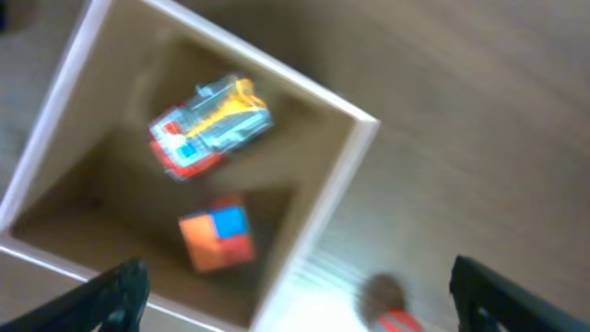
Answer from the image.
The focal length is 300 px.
How far must the end effector move forward until its tips are level with the colour cube @ (214, 230)? Write numbers in words. fourteen centimetres
Give me the side offset to the colour cube @ (214, 230), measured from the fingertips. Write numbers in words. left by seven centimetres
